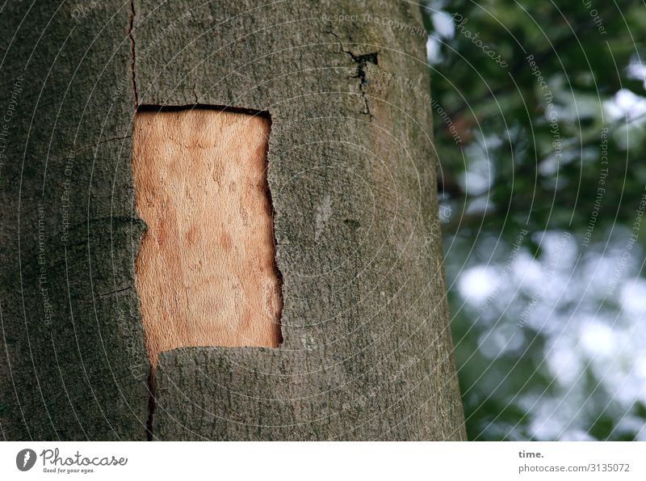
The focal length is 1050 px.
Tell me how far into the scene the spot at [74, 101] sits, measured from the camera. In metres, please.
0.883 m

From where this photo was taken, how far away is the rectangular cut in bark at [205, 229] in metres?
0.858 m

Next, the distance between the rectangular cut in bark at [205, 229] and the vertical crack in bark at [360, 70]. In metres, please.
0.195 m

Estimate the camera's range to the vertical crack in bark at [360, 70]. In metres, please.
0.906 m

